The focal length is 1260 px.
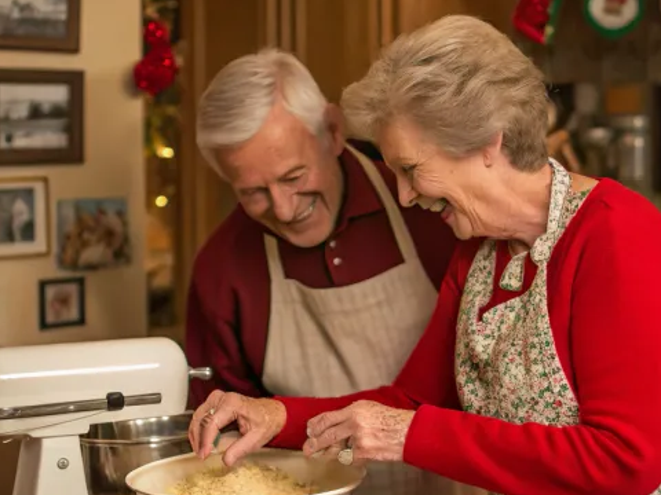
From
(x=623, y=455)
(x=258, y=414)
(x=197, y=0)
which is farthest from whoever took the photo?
(x=197, y=0)

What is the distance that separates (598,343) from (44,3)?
1.43 metres

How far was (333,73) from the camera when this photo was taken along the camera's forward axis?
158 inches

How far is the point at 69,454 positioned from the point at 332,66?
8.06 ft

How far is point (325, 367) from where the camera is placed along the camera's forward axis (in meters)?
2.24

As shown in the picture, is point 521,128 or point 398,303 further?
point 398,303

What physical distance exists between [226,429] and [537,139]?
0.67m

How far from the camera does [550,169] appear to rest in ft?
5.59

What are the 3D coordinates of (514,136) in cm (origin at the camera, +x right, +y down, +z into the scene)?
(24, -14, 165)

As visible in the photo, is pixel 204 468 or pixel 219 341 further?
pixel 219 341

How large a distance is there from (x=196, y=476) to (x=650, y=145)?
2198mm

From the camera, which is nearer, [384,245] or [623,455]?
[623,455]

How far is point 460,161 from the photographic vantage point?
1.66 metres

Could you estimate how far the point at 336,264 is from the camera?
2225 mm

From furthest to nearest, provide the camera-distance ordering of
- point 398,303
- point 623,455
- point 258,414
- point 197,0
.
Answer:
point 197,0
point 398,303
point 258,414
point 623,455

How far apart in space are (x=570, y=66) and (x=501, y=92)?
7.52ft

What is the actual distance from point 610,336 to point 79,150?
1389 mm

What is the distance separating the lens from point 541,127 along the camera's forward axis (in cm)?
168

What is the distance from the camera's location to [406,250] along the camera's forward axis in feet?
7.40

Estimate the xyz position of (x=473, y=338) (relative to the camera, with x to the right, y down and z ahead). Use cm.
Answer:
(20, 13, 175)

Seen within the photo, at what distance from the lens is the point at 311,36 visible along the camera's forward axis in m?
4.09

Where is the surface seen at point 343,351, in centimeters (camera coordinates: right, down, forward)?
(2, 18, 222)

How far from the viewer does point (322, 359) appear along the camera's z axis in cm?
224
